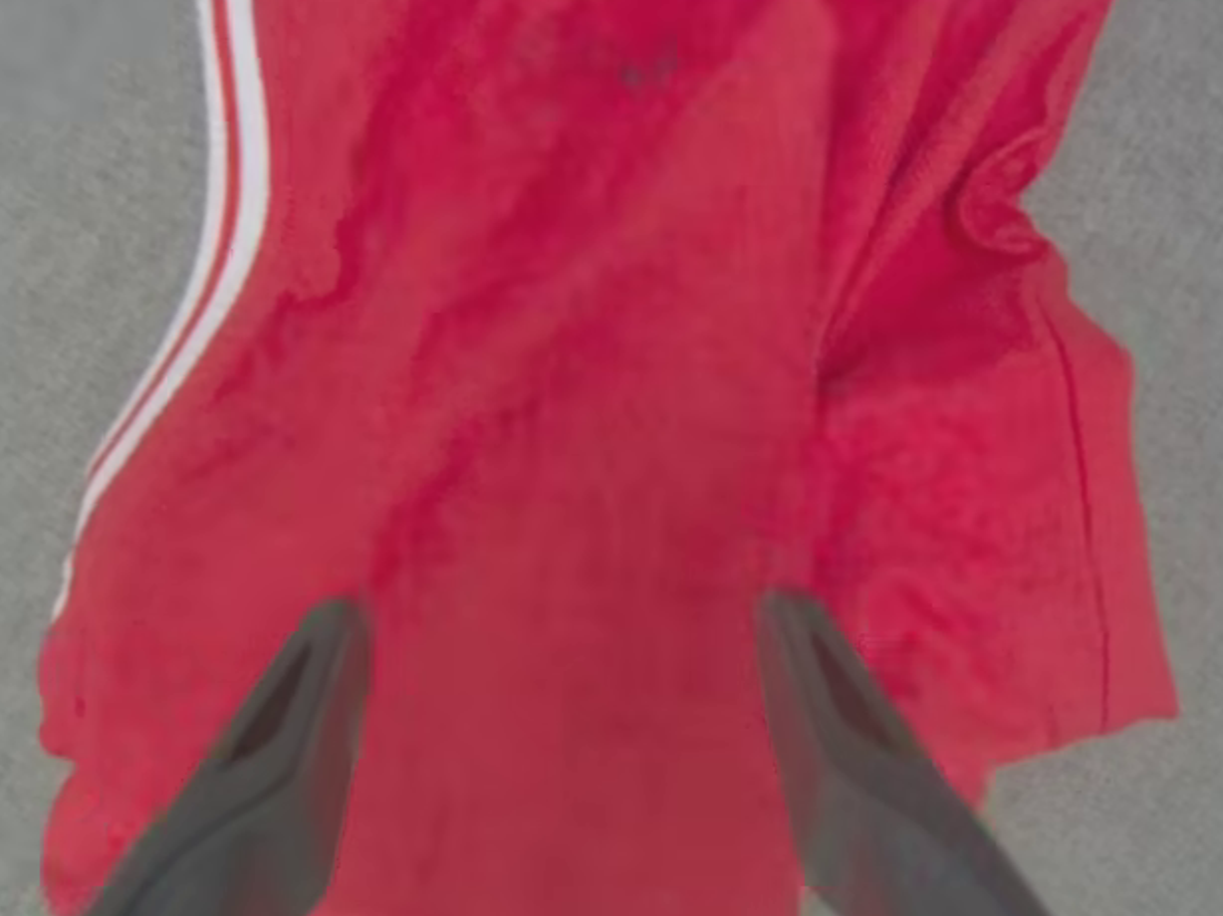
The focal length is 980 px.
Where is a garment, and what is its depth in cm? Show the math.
Location: (636, 351)
Edge pixels: (72, 553), (1141, 532)
Apparent span = √((1141 - 72)² + (553 - 532)²) = 1069 px
Actual span ≈ 22.5 cm
Depth = focal length · actual span / apparent span = 980 · 22.5 / 1069 = 20.6 cm
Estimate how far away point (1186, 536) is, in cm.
21.9
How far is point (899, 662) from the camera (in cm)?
19.5
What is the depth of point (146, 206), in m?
0.233
